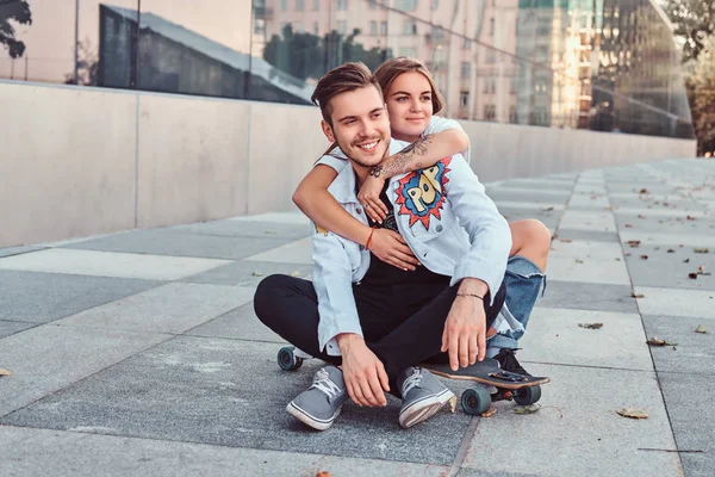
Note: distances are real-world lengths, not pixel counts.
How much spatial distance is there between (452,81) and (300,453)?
1667 centimetres

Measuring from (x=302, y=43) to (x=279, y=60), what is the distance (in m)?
0.56

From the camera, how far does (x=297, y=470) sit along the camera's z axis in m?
3.03

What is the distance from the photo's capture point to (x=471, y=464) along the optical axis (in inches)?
123

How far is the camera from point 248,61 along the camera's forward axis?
11.9 metres

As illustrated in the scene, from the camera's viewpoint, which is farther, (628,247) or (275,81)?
(275,81)

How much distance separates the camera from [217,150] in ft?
35.8

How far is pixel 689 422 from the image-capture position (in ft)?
12.0

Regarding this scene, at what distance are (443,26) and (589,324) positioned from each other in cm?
1415

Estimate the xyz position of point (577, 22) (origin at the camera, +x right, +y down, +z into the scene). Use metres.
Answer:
(6.04, -5.94, 29.33)

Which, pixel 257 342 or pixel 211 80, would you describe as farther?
pixel 211 80

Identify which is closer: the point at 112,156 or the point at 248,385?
the point at 248,385

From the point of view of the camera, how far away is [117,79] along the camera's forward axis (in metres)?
9.25

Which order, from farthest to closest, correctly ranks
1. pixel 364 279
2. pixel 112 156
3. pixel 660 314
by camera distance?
pixel 112 156, pixel 660 314, pixel 364 279

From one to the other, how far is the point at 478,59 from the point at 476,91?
2.53 feet

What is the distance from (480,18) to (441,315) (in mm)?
18819

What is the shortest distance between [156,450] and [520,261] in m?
1.57

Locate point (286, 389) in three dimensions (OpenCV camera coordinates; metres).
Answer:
(-0.26, 0.56, 3.98)

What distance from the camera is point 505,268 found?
376 cm

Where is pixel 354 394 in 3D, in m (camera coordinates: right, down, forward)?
(-0.01, 0.50, 3.44)

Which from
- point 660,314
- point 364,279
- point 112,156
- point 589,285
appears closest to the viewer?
point 364,279

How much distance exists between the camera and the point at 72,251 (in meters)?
7.79

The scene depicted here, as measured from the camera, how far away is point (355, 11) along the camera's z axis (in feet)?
46.8
